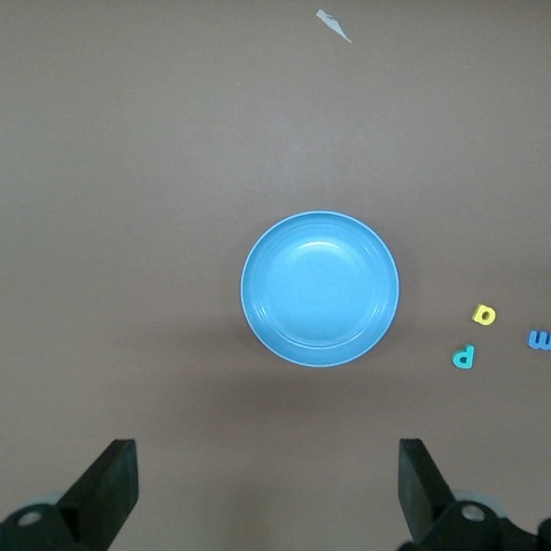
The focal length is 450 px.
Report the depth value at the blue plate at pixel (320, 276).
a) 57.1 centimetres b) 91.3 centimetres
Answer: a
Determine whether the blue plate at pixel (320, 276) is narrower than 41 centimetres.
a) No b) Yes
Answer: b
